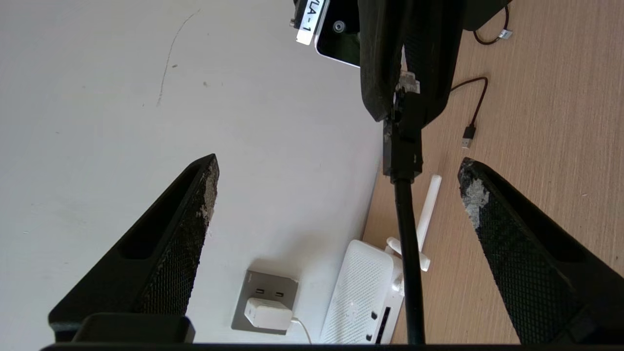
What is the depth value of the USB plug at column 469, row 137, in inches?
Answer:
16.9
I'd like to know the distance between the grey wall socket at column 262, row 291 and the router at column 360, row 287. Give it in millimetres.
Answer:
152
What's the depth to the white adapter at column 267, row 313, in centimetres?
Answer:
45.7
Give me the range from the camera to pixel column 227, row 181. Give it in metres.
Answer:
0.488
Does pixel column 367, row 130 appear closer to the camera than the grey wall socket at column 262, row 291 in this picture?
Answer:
No
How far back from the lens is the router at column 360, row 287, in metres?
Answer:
0.485
